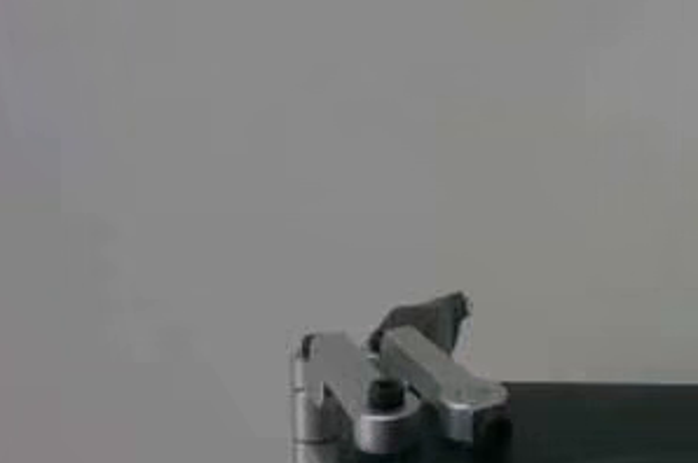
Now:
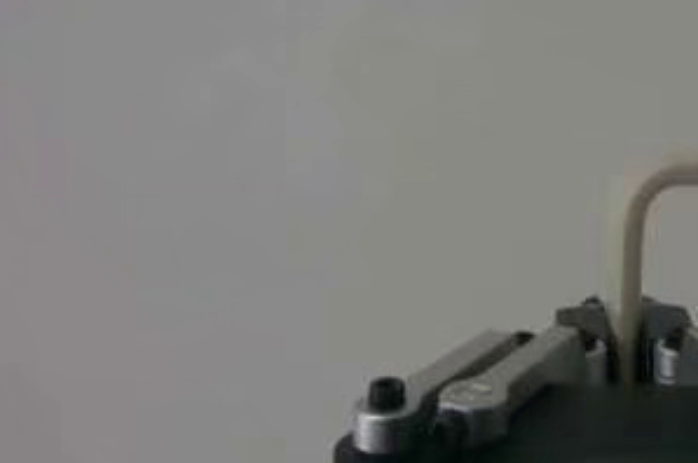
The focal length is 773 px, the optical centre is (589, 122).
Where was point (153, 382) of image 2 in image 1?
[14, 154]
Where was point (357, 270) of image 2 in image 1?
[220, 83]
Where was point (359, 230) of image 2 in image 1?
[229, 48]
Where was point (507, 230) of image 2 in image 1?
[358, 70]
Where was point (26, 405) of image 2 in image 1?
out of view
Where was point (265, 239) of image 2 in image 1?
[143, 42]
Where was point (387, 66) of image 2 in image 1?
out of view
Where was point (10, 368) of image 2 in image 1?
out of view
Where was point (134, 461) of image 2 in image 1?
out of view
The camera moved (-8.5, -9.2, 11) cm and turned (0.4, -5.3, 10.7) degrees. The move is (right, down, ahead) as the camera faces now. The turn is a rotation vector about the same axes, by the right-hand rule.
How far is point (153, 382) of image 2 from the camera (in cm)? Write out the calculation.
Match in image 1: (14, 154)
Lens distortion: too large to triangulate
Depth ≈ 64.2 cm
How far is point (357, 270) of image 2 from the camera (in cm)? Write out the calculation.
Match in image 1: (220, 83)
Lens distortion: small
Without the rotation = (220, 83) rotated by (-0.4, 5.3, -10.7) degrees = (304, 150)
Parallax in y = 150 - 270 = -120 px
Pixels from centre = 150 - 122 = 28 px
Depth = (focal length × move down - pixels from centre × move ahead) / parallax = (773 × (-9.2) - 28 × 11) / (-120) = (-7111.6 - 308) / (-120) = -7419.6 / (-120) = 61.8 cm
